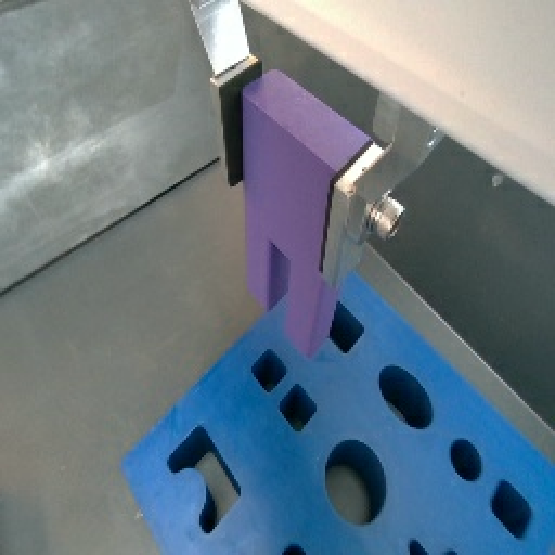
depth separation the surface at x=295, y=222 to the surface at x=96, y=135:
27.0 cm
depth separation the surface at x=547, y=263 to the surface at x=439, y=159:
4.8 cm
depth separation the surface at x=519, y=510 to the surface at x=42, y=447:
6.2 cm
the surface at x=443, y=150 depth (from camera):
31.6 cm
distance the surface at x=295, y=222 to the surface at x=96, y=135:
36.9 cm
